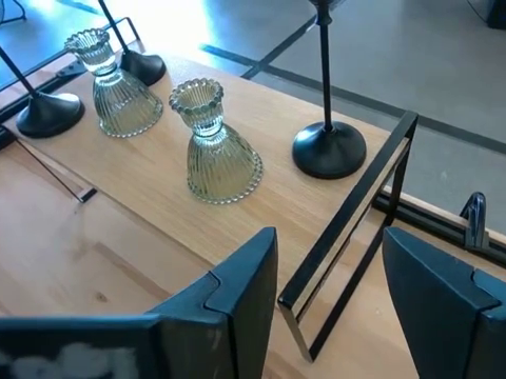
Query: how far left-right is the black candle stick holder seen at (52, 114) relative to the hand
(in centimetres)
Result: 28.5 left
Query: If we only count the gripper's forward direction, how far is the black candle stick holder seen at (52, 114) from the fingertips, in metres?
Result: 0.275
